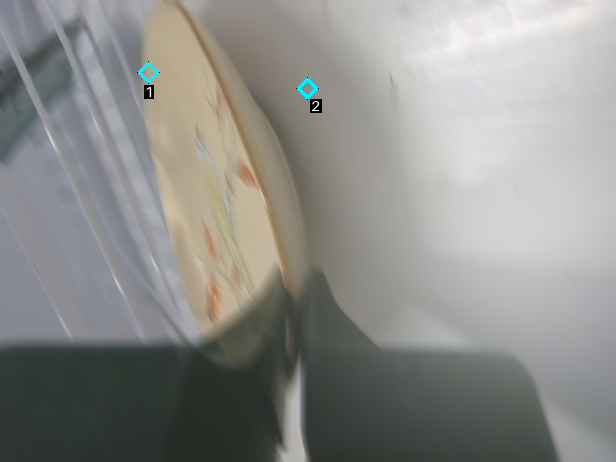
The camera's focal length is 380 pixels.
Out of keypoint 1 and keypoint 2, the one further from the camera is keypoint 1.
